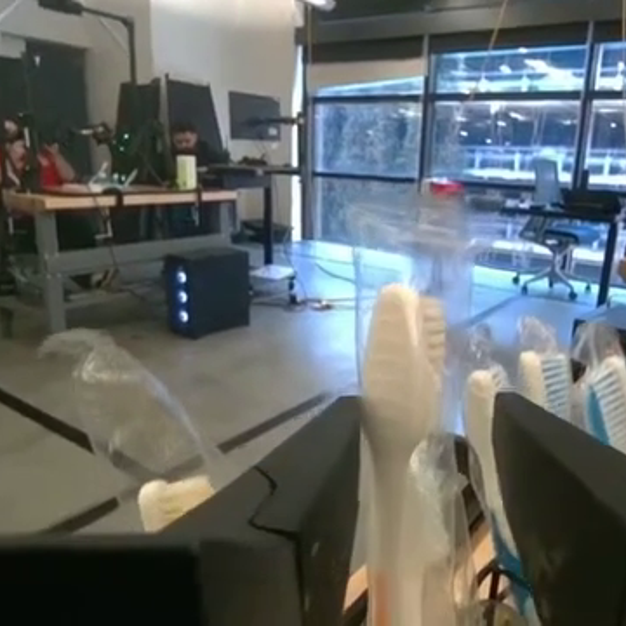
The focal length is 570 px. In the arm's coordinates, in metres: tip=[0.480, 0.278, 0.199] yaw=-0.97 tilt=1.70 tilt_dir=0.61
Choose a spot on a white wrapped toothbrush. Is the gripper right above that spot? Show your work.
White wrapped toothbrush: pixel (399, 372)
Spot straight below the gripper: (433, 416)
Gap right in the picture ≈ -0.007 m
Gap up in the picture ≈ 0.002 m
Picture right, in the arm's axes = (cos(yaw), sin(yaw)) = (cos(-0.97), sin(-0.97)) = (0.565, -0.825)
Picture up, in the arm's axes = (-sin(yaw), cos(yaw)) = (0.825, 0.565)
Move = gap right × picture right + gap up × picture up = -0.007 × (0.565, -0.825) + 0.002 × (0.825, 0.565) = (-0.002, 0.007) m
Goal = tip + move = (0.480, 0.278) + (-0.002, 0.007) = (0.478, 0.285) m
Distance to move = √((-0.002)² + 0.007²) = 0.007 m
Lined up (within 0.02 m)? 0.007 < 0.02, so yes
